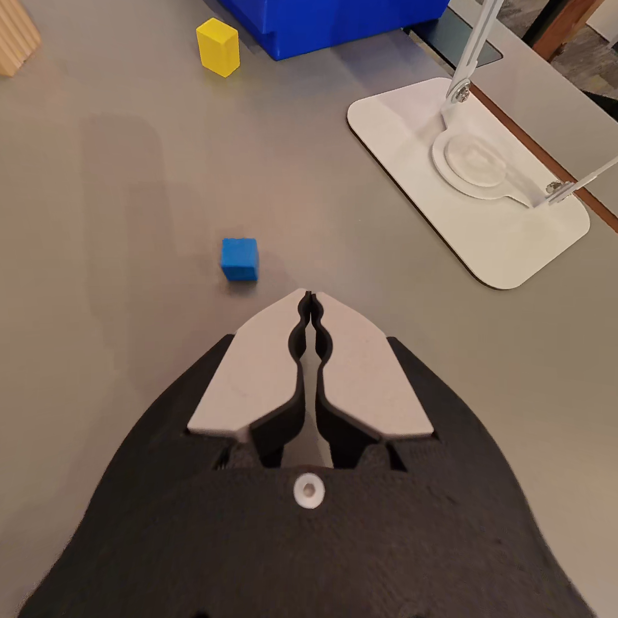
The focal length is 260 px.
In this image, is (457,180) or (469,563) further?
(457,180)

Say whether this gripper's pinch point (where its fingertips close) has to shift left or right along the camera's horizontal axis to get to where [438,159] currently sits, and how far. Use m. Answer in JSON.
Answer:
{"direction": "right", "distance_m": 0.120}

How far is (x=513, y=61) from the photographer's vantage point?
34.0 centimetres

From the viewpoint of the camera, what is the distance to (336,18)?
0.257 meters

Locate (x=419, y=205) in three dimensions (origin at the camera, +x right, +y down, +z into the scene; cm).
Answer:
(9.6, -8.9, 22.4)

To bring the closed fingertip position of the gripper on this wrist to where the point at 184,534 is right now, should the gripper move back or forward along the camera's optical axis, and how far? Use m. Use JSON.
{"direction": "back", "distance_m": 0.100}

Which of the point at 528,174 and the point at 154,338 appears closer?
the point at 154,338

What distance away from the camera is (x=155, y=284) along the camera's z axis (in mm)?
167

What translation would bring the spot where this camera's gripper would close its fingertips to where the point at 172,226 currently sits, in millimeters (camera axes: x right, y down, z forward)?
(-96, -50, 37)

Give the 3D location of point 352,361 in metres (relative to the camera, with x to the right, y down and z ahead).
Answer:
(0.014, 0.017, 0.086)

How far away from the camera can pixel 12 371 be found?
138 millimetres

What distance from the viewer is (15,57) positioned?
20.0cm

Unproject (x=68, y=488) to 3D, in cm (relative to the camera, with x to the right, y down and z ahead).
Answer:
(-11.7, 8.7, 12.6)

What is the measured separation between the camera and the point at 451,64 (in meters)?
0.315

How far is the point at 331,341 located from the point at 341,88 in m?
0.290

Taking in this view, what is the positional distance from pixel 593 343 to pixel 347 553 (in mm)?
281

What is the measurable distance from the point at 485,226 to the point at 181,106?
282mm

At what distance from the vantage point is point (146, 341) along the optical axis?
15.5 centimetres

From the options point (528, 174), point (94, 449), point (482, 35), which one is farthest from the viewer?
point (528, 174)

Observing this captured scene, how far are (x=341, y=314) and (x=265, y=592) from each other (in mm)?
83

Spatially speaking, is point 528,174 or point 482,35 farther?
point 528,174

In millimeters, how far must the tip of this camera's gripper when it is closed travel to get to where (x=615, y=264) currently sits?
309

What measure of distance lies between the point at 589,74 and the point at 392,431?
356.3 centimetres

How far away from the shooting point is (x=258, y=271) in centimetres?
18.2

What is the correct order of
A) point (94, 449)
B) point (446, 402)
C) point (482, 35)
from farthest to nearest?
point (482, 35) → point (94, 449) → point (446, 402)

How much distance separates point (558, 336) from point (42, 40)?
48.8 centimetres

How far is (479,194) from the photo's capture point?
0.769 ft
